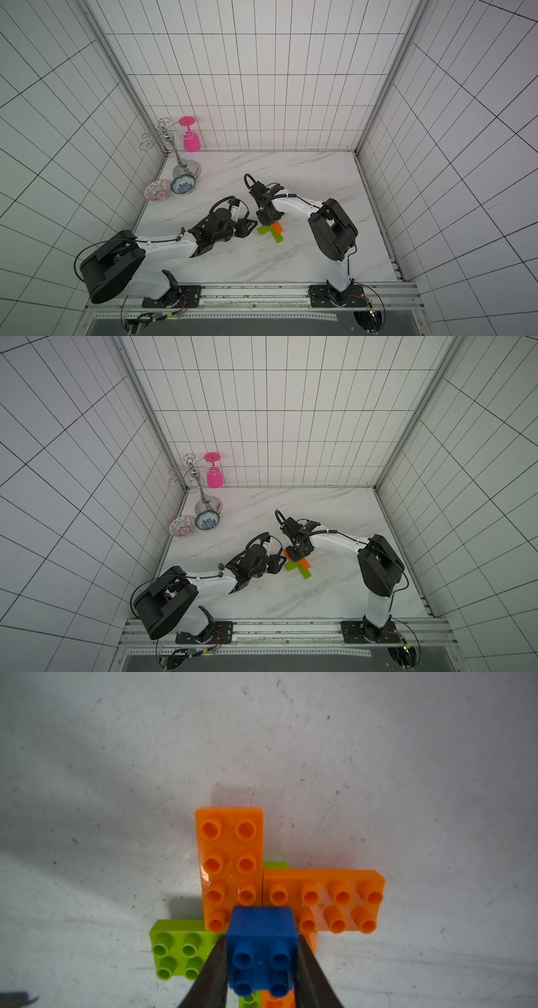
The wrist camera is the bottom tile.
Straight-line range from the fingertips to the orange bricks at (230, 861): 4 cm.
